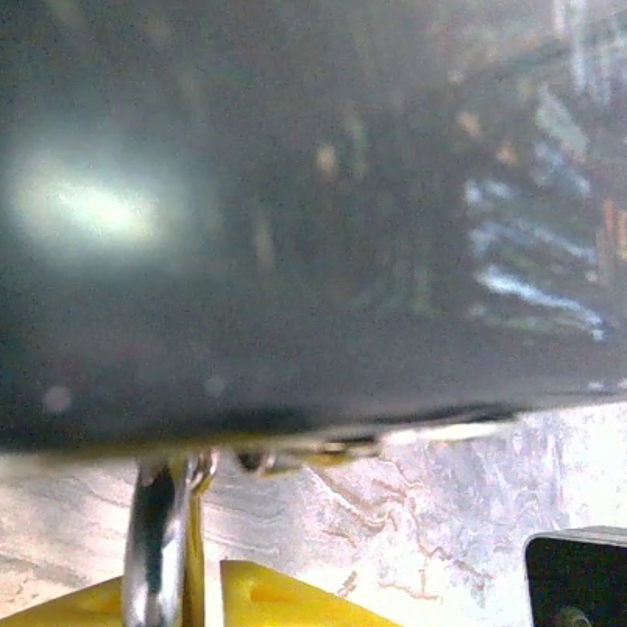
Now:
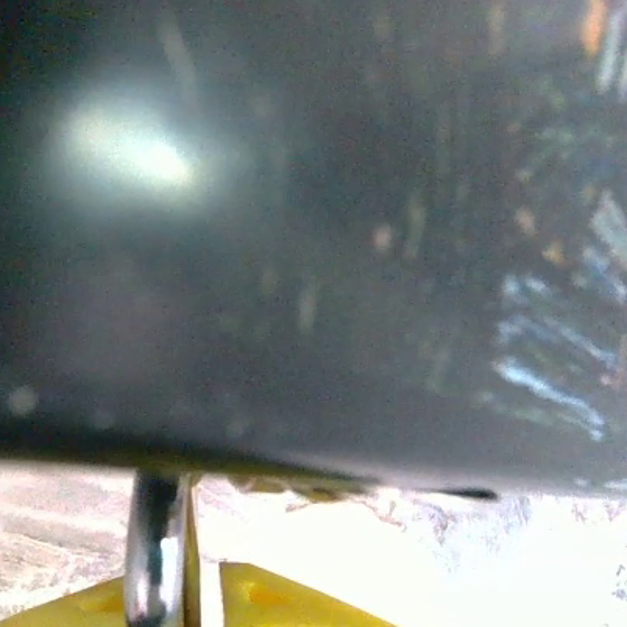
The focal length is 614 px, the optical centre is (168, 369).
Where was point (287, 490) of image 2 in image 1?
hidden
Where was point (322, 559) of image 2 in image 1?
out of view
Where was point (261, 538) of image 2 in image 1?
out of view
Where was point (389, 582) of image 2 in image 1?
out of view
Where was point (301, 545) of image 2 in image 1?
out of view
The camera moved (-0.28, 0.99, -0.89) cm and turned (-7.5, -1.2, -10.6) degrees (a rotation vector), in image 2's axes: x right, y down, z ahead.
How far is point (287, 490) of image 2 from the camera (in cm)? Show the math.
Match in image 1: hidden, so can't triangulate
Depth ≈ 18.0 cm
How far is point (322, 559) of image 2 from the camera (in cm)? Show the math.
Match in image 1: out of view, so can't triangulate
Depth ≈ 20.0 cm
